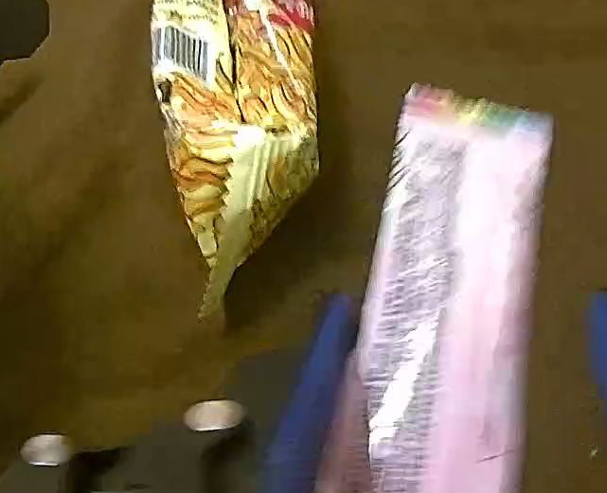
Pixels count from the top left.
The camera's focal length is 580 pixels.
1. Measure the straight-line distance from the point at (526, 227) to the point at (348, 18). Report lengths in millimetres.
89 mm
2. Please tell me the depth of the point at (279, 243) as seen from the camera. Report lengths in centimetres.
The depth is 14.7 cm.
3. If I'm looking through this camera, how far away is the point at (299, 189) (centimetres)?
The camera is 13.0 cm from the point at (299, 189).
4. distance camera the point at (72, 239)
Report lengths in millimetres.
About 161 mm from the camera.
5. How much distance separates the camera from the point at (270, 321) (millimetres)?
Roughly 139 mm from the viewpoint.
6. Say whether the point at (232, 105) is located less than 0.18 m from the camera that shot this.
yes
